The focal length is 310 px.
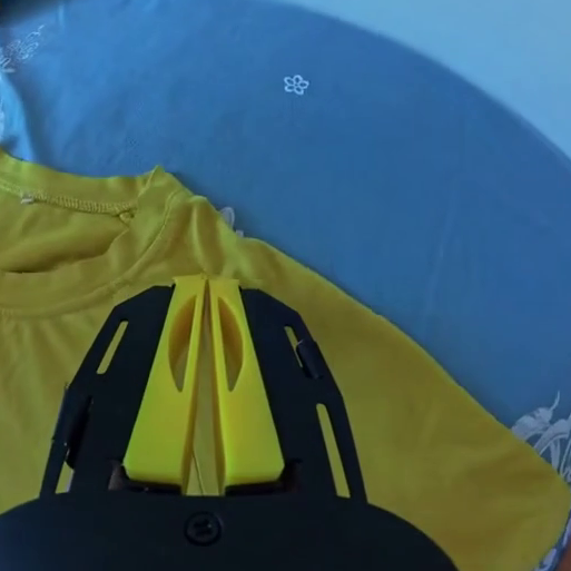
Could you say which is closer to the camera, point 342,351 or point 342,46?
point 342,351

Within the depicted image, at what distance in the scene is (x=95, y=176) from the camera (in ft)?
0.896

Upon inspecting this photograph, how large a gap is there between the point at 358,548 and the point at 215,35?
19.55 inches

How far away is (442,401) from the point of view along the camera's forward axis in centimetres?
25.8

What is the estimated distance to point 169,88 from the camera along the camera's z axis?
310 millimetres

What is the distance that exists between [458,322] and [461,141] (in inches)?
8.33

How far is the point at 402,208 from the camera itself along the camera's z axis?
11.77 inches

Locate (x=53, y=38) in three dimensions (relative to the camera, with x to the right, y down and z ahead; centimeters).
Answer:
(-36.2, -43.7, 33.1)

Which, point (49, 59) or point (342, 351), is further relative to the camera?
point (49, 59)

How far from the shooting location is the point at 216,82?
12.44 inches

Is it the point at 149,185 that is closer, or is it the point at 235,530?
the point at 235,530

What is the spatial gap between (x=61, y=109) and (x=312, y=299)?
0.385 meters

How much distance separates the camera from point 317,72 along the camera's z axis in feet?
1.093

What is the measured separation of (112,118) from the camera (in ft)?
0.962

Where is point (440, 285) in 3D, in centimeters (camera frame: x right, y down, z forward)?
(14.9, 0.0, 28.7)

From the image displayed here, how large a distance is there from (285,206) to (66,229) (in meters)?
0.213

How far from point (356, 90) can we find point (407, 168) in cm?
11.4

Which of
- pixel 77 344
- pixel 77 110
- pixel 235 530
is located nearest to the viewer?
pixel 235 530

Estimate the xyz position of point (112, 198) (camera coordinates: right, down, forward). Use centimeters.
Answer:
(-16.3, -8.6, 26.3)

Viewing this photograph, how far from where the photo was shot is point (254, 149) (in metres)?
0.296

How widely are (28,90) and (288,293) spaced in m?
0.472

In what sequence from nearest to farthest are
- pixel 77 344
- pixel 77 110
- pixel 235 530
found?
pixel 235 530 → pixel 77 344 → pixel 77 110

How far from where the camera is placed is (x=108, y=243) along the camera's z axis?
0.832ft
